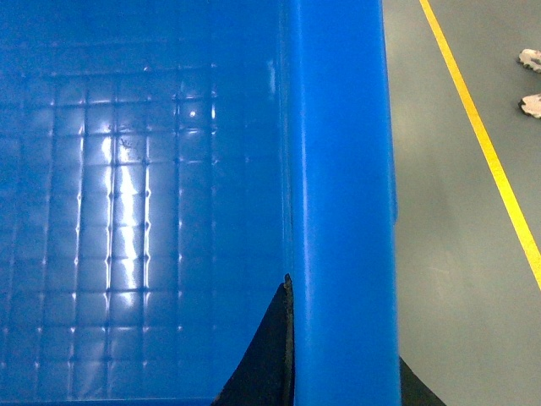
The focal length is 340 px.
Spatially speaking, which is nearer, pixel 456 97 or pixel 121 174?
pixel 121 174

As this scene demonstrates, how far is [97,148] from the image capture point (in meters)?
0.228

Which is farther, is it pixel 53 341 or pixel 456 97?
pixel 456 97

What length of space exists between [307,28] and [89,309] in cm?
21.9

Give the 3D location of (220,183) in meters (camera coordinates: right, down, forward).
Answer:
(-0.036, -0.017, 0.220)

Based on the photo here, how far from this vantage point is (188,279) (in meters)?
0.214

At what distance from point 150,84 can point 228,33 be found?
0.064m

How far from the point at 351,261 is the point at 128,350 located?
0.198 metres

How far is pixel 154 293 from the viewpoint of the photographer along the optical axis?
0.214 meters

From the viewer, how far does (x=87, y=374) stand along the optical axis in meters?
0.209

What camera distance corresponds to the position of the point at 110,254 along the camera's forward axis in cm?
21.9

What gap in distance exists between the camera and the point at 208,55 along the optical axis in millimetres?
230

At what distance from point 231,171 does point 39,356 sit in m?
0.169

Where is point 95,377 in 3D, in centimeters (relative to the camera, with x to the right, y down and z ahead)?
(-11.2, 10.4, 20.8)

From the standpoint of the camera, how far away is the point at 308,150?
0.208ft

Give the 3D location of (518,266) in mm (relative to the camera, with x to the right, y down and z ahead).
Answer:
(875, 203, 1206)

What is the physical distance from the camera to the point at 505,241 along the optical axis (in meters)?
1.262

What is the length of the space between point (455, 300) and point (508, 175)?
0.608 metres

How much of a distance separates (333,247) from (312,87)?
0.101 feet

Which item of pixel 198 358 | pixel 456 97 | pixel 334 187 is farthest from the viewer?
pixel 456 97

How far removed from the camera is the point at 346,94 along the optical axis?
6.5 cm

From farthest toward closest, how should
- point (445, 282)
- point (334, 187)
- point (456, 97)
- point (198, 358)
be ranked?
1. point (456, 97)
2. point (445, 282)
3. point (198, 358)
4. point (334, 187)

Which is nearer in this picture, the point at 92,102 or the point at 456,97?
the point at 92,102
